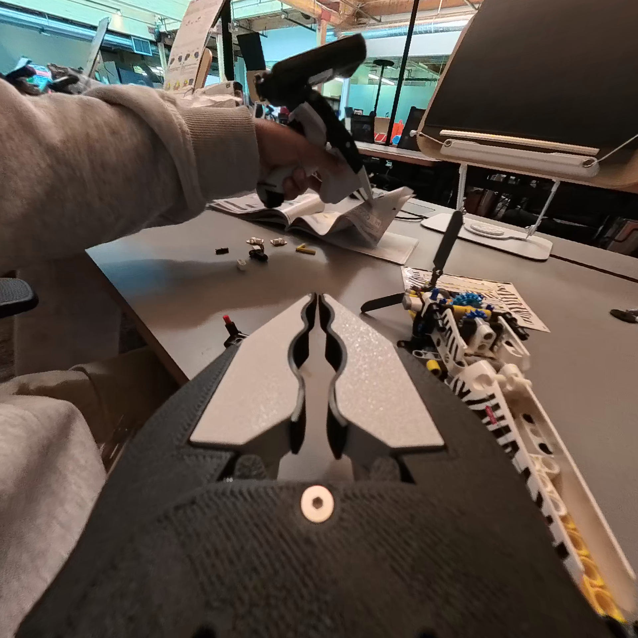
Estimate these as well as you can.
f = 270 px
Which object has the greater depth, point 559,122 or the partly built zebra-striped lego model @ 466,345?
point 559,122
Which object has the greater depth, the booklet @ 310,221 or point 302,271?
booklet @ 310,221
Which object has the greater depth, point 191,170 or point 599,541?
point 191,170
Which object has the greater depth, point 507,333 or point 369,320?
point 369,320
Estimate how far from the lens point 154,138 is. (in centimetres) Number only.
23
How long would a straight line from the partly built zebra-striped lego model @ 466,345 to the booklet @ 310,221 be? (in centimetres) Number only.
34
